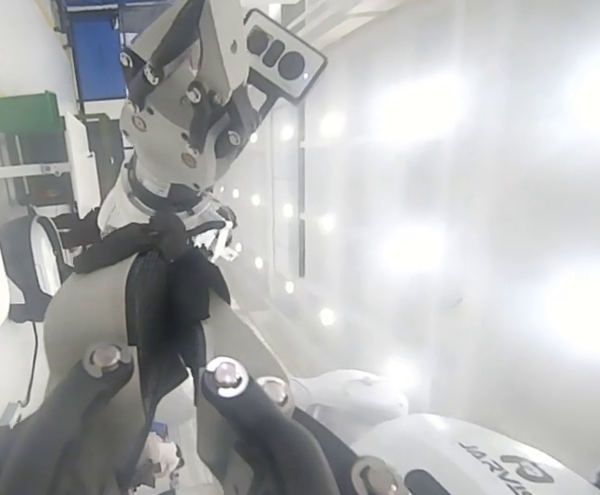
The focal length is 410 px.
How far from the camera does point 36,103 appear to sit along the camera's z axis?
2.19 meters

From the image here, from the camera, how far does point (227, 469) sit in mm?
82

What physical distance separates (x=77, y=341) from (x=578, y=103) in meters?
5.01

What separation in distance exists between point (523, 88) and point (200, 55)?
16.830 feet

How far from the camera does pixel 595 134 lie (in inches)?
170.23

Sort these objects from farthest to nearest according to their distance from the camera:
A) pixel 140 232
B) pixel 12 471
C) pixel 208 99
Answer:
pixel 208 99, pixel 140 232, pixel 12 471

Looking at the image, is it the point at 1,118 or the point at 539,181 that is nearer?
the point at 1,118

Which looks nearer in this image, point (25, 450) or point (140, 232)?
point (25, 450)

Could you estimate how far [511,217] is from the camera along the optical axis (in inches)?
188.26

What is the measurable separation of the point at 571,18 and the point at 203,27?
515.4 cm

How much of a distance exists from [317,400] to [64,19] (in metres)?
6.22

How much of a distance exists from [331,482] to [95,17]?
21.168 ft

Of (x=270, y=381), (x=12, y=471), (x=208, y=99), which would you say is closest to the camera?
(x=12, y=471)

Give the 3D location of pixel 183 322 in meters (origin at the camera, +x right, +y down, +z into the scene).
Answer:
(-0.034, 0.022, 0.114)

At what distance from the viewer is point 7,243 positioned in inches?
83.98

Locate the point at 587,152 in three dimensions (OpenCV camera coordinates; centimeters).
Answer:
(220.6, -75.3, 436.2)

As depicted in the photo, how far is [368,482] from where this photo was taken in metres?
0.08

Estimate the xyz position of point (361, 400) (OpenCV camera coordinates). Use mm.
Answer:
(71, 209, 602)

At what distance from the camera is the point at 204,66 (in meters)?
0.20

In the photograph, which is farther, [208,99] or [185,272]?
[208,99]

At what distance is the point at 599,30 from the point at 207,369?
5.13 meters

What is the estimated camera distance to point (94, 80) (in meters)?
5.27

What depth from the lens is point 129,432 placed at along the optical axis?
84 millimetres
